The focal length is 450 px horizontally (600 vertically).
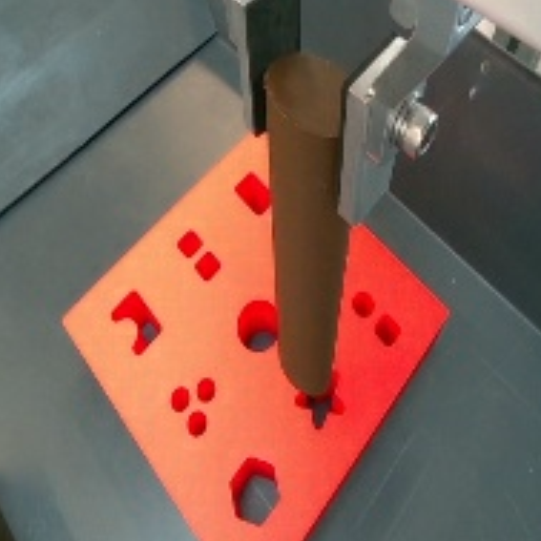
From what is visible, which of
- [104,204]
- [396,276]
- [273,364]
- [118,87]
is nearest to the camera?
[273,364]

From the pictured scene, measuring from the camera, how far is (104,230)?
1.535ft

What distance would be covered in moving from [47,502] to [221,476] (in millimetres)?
155

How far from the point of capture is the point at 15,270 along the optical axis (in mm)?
454

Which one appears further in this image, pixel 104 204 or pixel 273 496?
pixel 104 204

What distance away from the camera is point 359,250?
391 mm

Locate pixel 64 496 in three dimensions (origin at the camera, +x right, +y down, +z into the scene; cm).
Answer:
(-16.7, 13.7, 37.3)

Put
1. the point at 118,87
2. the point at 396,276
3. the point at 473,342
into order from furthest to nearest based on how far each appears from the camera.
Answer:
the point at 118,87 > the point at 473,342 > the point at 396,276

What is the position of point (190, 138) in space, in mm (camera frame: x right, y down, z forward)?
(-91, -113, 510)

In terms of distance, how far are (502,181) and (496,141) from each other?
2.8 cm

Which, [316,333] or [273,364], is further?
[273,364]

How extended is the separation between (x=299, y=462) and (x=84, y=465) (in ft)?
0.60

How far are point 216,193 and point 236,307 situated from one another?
92 millimetres

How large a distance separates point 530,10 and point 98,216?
18.40 inches

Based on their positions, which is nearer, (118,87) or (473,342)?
(473,342)

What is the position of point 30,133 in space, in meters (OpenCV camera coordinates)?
(-0.258, -0.111, 0.483)

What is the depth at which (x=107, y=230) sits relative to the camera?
1.535ft

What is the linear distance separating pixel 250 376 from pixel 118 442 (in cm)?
12.7

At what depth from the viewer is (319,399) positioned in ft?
1.25

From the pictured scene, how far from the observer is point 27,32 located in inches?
18.72

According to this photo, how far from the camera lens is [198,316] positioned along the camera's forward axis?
374 millimetres

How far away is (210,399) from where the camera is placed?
0.37 m

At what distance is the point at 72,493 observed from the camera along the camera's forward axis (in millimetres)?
374
